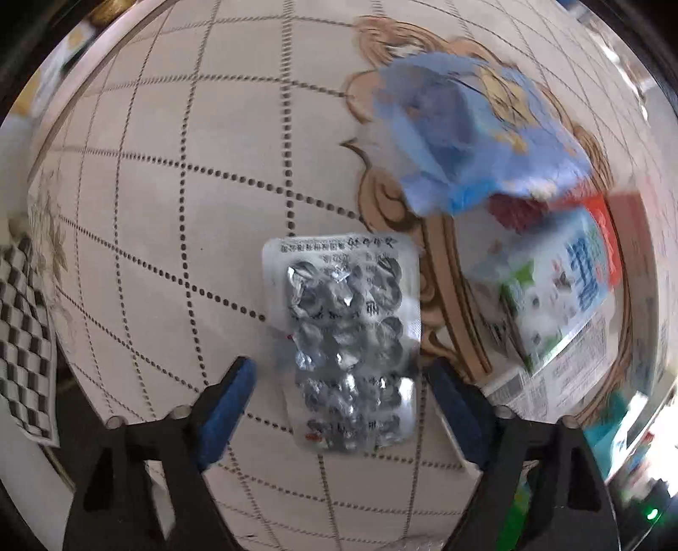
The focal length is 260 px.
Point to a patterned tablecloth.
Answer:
(178, 237)

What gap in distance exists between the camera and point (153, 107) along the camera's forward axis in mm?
100

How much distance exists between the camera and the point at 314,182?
10.9 centimetres

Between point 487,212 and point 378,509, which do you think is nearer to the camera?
point 487,212

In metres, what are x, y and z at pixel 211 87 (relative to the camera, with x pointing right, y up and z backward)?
(-0.072, 0.111, -0.098)

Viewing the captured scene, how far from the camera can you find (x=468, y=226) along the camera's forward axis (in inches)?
4.26

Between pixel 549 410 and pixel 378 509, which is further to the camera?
pixel 378 509

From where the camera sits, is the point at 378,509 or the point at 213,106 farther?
the point at 378,509

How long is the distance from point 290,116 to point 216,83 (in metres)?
0.054

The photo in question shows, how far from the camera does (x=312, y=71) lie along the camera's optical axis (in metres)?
0.097

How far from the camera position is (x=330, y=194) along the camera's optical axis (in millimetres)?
110

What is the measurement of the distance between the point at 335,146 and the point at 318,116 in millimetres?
19

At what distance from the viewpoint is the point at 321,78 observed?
0.098m

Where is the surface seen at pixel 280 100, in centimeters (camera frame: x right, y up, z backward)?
(-3.0, 9.3, -10.1)

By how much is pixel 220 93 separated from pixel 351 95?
71 mm

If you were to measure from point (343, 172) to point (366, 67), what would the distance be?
0.061m

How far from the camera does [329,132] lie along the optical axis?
0.344ft

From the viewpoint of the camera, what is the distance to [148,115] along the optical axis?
0.101m
